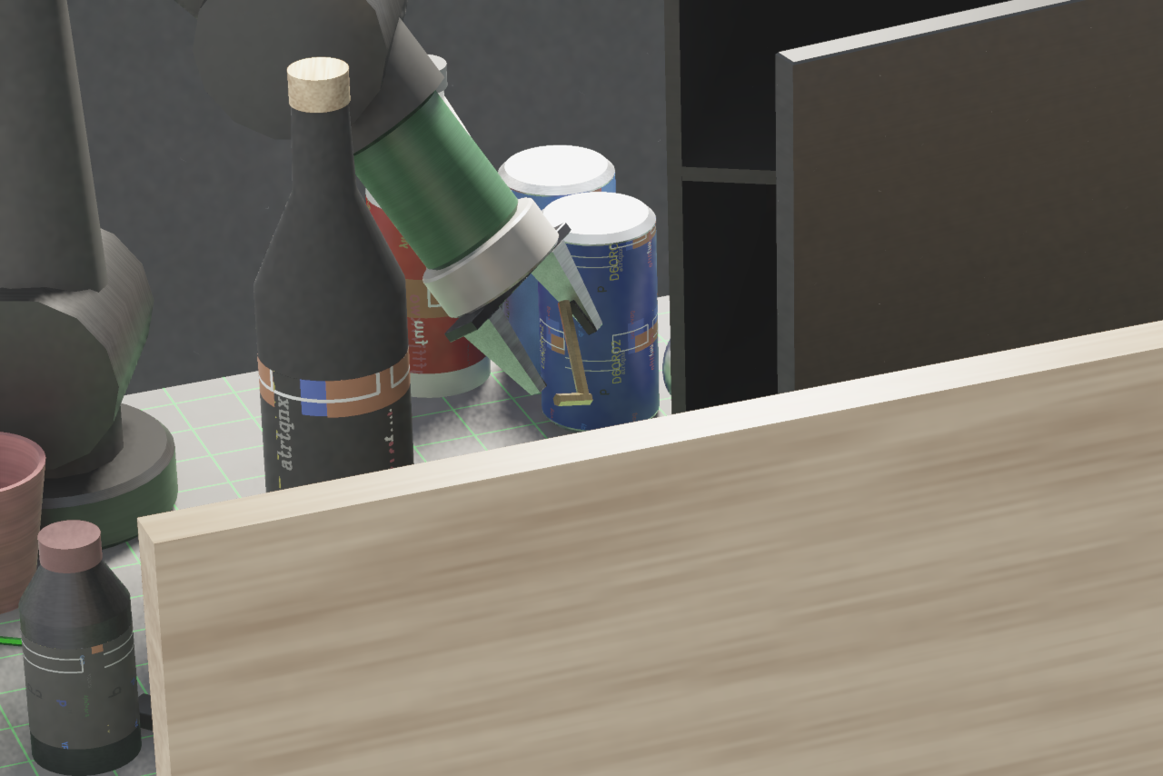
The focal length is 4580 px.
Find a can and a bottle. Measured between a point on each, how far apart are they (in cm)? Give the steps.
Can: at (621, 305), depth ≈ 250.5 cm
Bottle: at (330, 308), depth ≈ 225.1 cm
Offset in the image plane ≈ 14.6 cm
Depth offset = 250.5 - 225.1 = 25.4 cm
Straight-line distance = sqrt(offset in the image plane^2 + depth offset^2) = sqrt(14.6^2 + 25.4^2) = 29.3 cm
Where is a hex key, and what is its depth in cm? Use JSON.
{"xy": [574, 361], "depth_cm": 241.8}
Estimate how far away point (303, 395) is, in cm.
227.2
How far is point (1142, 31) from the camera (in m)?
1.89
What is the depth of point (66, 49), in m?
2.36
